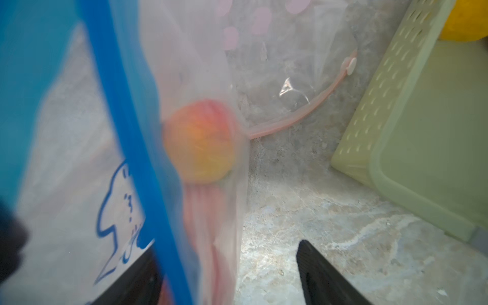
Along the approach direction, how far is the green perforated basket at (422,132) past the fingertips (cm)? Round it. 11 centimeters or so.
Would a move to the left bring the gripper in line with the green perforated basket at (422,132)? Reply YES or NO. NO.
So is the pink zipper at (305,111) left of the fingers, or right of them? I'd say right.
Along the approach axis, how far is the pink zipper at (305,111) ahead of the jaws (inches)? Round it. Looks like 5 inches.
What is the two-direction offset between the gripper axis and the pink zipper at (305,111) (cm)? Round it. Shift 8 centimeters right and 4 centimeters up.
